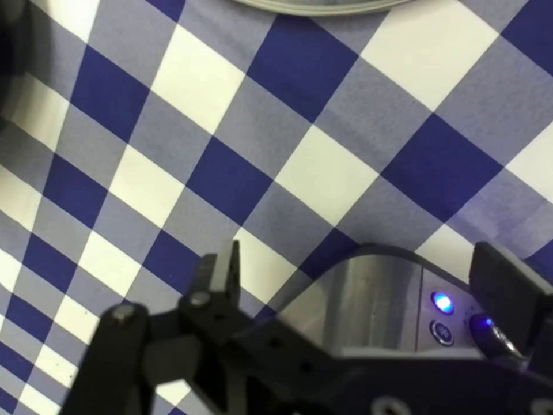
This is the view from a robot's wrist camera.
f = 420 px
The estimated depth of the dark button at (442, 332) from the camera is 18.6 cm.
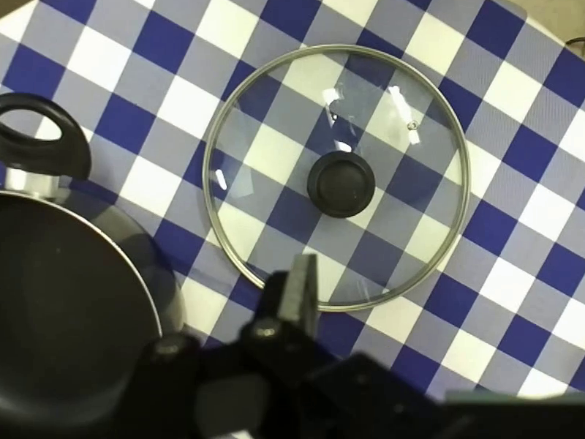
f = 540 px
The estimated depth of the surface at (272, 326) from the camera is 11.6 cm.
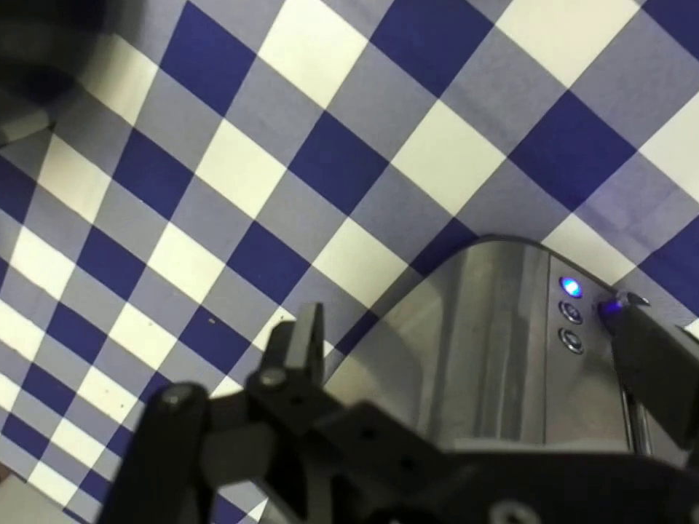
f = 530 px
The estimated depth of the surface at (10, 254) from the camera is 40.0 cm.
